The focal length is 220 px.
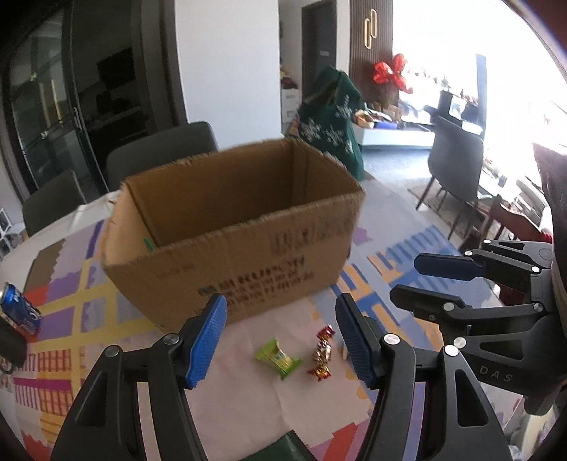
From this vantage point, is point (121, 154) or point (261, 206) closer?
point (261, 206)

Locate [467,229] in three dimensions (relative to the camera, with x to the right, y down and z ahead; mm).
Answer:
(1572, -98, 1339)

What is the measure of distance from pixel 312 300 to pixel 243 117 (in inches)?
49.36

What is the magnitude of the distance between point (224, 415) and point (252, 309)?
0.12 meters

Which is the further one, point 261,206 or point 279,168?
point 261,206

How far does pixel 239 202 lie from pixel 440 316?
267 millimetres

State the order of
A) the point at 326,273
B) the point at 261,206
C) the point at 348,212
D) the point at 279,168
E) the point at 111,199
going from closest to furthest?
the point at 348,212 < the point at 326,273 < the point at 279,168 < the point at 261,206 < the point at 111,199

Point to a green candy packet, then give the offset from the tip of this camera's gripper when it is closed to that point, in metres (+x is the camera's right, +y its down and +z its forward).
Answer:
(278,358), offset (-0.002, 0.084, 0.068)

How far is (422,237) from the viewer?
33.1 cm

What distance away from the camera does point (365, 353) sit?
0.229ft

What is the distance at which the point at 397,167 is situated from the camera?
6.785ft

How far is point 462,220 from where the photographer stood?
1430 mm

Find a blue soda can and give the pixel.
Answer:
(19, 308)

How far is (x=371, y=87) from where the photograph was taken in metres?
1.88

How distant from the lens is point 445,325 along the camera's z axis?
0.264 feet

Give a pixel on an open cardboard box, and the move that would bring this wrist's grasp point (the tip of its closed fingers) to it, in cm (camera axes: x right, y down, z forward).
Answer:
[241, 227], offset (-2.6, -4.4, 1.2)

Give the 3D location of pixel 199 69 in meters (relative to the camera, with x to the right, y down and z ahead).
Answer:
(-0.442, -0.932, 0.851)

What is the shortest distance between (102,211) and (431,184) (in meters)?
1.70

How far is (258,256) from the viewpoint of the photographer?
170mm

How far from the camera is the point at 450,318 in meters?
0.08
